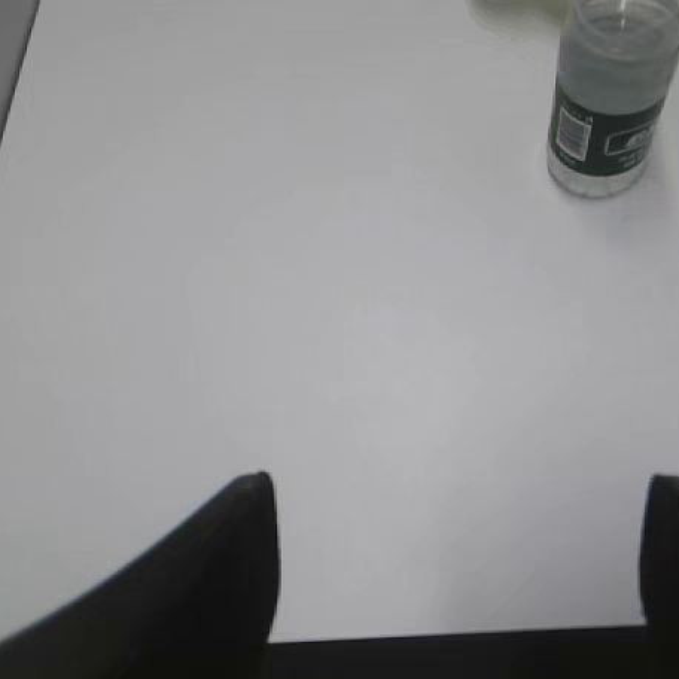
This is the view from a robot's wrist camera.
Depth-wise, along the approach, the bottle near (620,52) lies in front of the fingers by 262 mm.
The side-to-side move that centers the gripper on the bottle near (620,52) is 79 mm to the right.
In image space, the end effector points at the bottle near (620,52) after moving up.
